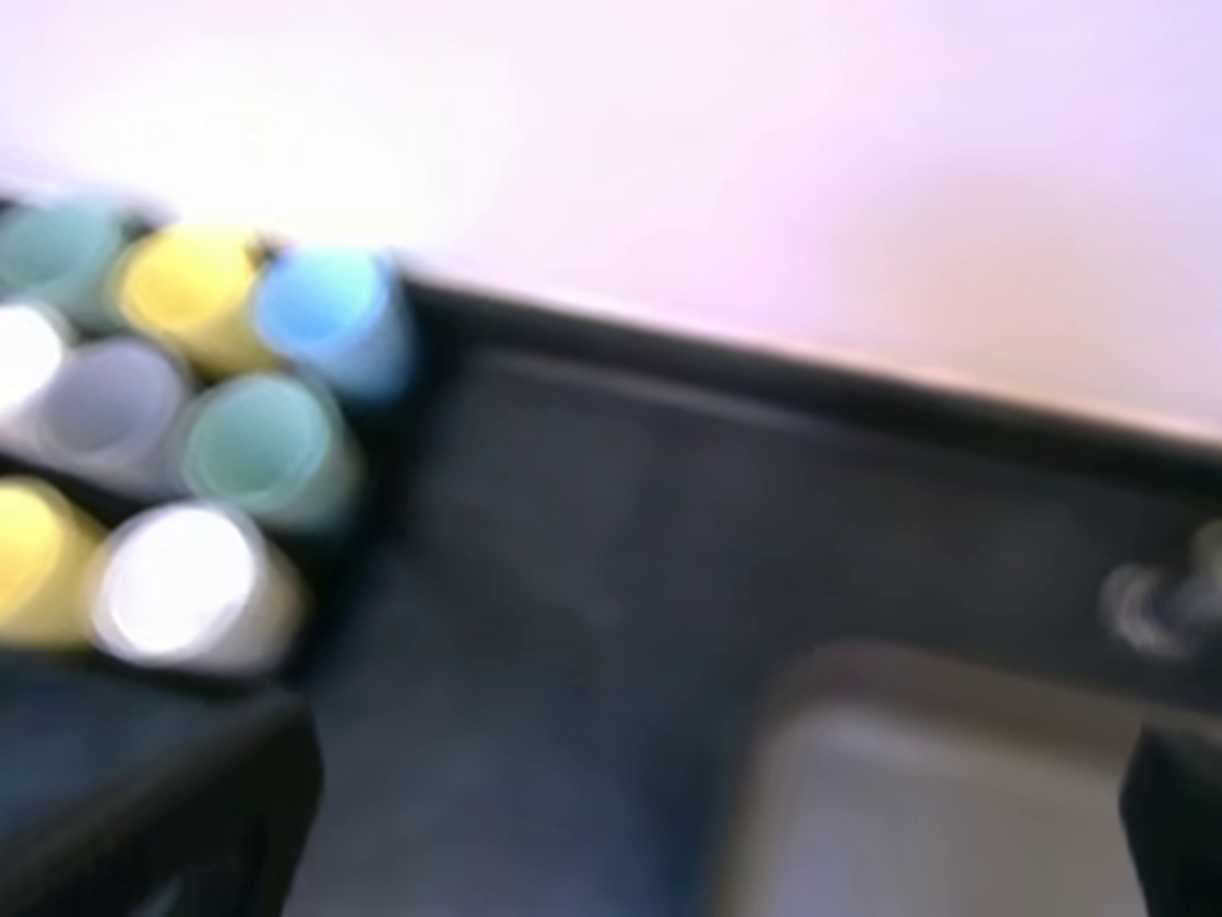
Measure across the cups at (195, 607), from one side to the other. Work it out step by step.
Physical span ≈ 8.1 cm
Opposite edges: (186, 670), (210, 504)
Span in the image = √((210 − 186)² + (670 − 504)²) = 168 px
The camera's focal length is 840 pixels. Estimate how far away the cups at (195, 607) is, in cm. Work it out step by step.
Depth = focal length × physical span / span in the image = 840 × 8.1 / 168 = 40.5 cm
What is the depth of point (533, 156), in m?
0.410
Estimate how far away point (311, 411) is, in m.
0.442
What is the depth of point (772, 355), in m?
0.505
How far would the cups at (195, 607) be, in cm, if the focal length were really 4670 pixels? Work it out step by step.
Depth = focal length × physical span / span in the image = 4670 × 8.1 / 168 = 225.2 cm
